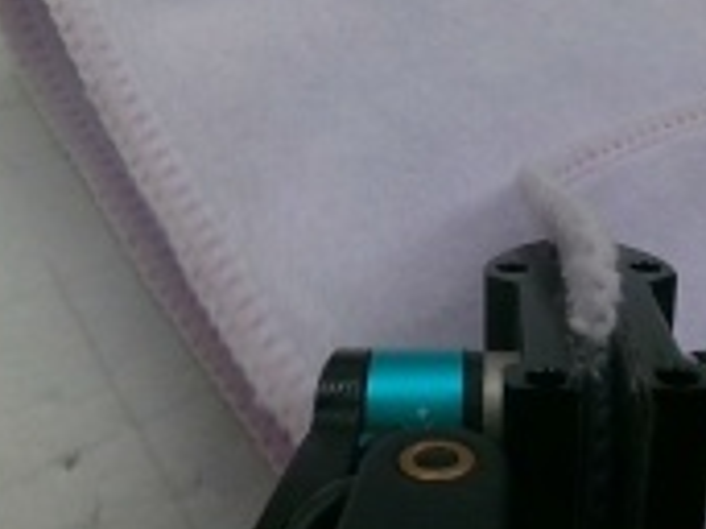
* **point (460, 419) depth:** 8.3 cm
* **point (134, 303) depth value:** 12.1 cm
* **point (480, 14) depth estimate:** 16.4 cm
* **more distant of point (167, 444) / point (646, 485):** Point (167, 444)
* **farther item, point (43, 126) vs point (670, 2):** Point (670, 2)
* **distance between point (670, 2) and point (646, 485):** 12.9 cm
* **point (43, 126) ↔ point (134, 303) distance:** 3.3 cm
